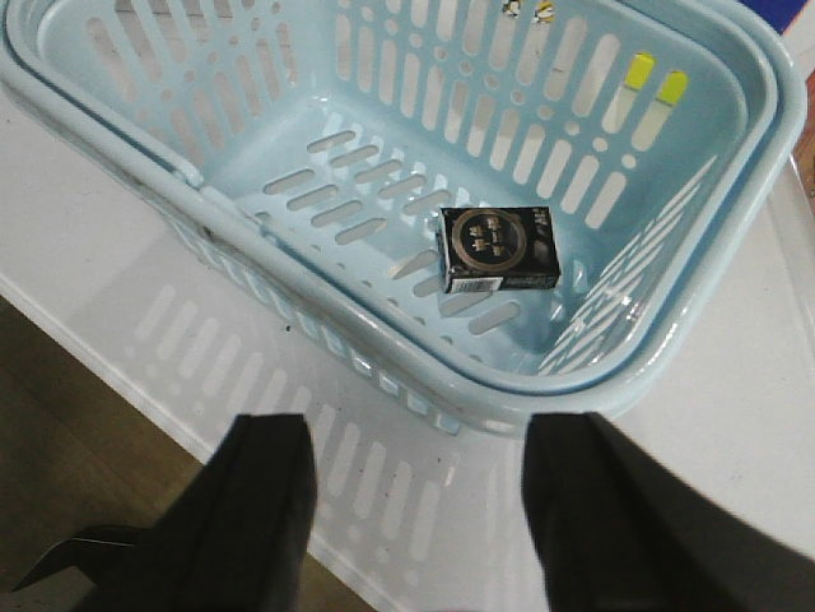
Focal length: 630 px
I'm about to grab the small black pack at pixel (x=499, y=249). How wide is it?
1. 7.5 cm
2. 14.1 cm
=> 1. 7.5 cm
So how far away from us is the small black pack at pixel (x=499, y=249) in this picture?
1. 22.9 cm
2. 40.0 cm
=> 2. 40.0 cm
